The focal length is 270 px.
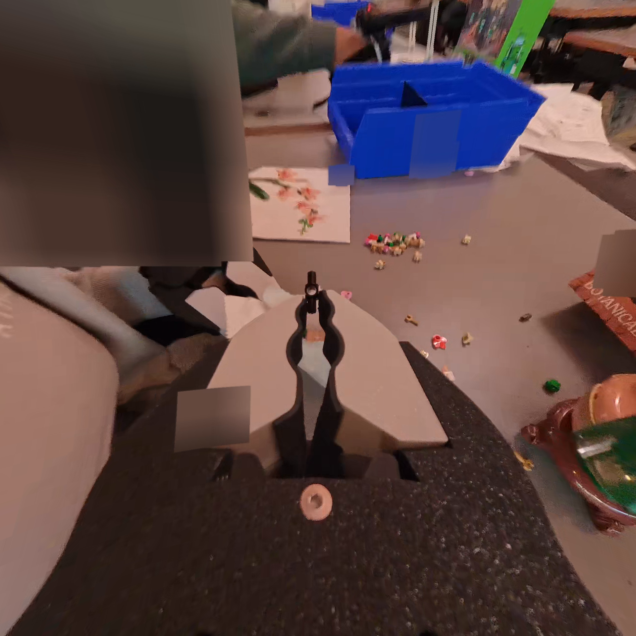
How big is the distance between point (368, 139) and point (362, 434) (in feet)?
1.488

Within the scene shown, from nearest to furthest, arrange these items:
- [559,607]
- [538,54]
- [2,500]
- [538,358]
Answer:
[559,607] → [2,500] → [538,358] → [538,54]

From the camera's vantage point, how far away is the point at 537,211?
401mm

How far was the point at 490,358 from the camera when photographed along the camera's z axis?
10.07 inches

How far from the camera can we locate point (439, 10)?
2.331 m

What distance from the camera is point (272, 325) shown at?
0.334 feet

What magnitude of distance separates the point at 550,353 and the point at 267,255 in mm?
325

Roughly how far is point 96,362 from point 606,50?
7.868ft

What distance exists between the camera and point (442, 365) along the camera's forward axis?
252 millimetres

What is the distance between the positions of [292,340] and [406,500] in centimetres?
5.8

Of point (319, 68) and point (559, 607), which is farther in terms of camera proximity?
point (319, 68)

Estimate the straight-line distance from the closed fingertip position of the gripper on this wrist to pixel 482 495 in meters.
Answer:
0.106

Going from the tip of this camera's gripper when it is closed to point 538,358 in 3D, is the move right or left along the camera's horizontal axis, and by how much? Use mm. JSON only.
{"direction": "right", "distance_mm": 213}

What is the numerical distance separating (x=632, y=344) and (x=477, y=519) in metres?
0.292

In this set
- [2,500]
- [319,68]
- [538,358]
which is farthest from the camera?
[319,68]

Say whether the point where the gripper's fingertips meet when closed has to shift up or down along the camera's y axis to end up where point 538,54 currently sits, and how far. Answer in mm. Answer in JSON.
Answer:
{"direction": "up", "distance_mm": 1701}

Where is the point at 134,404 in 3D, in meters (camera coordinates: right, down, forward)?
(-0.217, 0.102, 0.315)

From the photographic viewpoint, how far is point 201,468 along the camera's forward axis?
0.190ft

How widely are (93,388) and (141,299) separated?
0.112m

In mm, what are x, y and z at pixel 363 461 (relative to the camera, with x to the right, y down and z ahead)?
(34, 109, 203)

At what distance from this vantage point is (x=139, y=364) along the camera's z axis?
0.291m

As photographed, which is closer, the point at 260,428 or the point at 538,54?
the point at 260,428

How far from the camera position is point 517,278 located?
319 millimetres

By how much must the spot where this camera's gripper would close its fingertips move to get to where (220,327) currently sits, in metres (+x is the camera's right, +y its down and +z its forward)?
(-0.080, 0.018, 0.081)

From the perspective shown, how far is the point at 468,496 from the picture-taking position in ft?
0.177

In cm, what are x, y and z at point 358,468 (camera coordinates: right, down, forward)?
(3.1, 11.3, 20.1)
